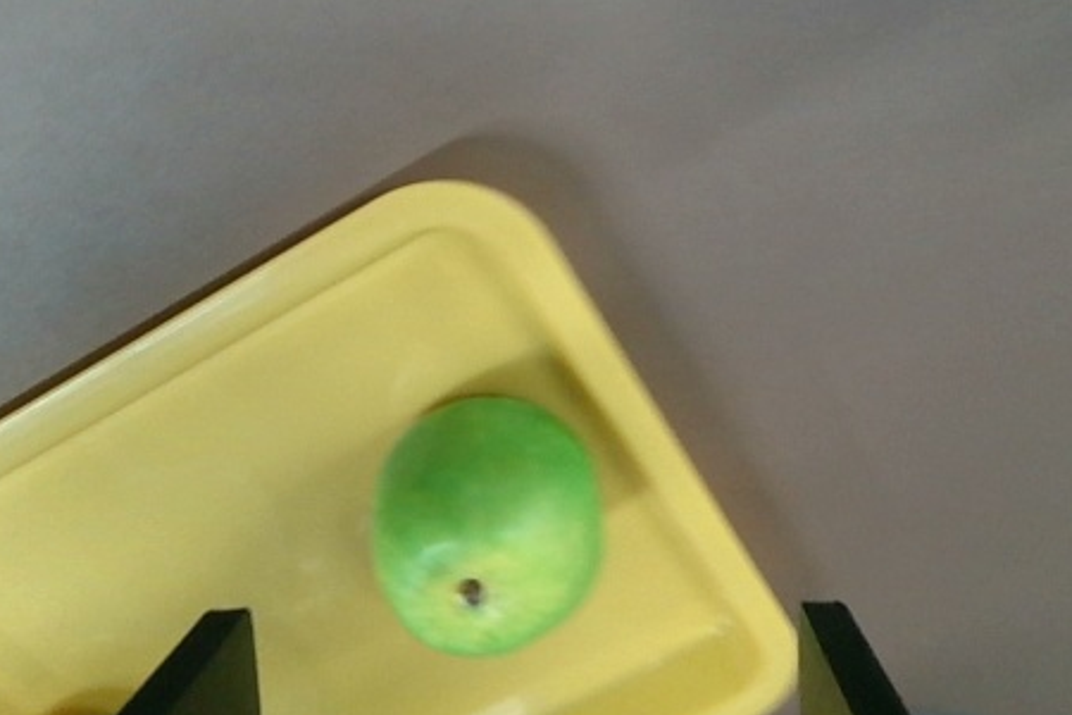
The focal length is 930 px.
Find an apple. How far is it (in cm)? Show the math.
Location: (489, 520)
Endpoints: (488, 396), (488, 656)
Span in pixels = 656 - 396 = 260 px
Actual span: about 8.3 cm
Distance = focal length * actual span / span in pixels = 930 * 8.3 / 260 = 29.7 cm
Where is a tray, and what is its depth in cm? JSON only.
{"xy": [601, 342], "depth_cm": 29.5}
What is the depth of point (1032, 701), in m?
0.429
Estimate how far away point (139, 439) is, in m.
0.327
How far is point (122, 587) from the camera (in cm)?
35.3
